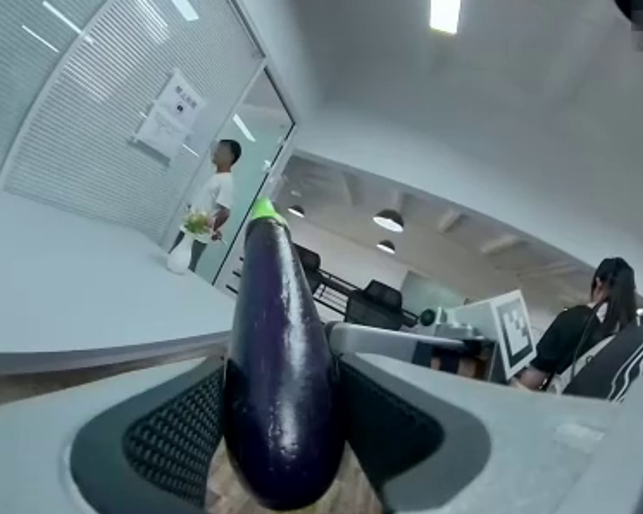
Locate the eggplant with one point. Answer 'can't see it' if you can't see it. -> column 280, row 361
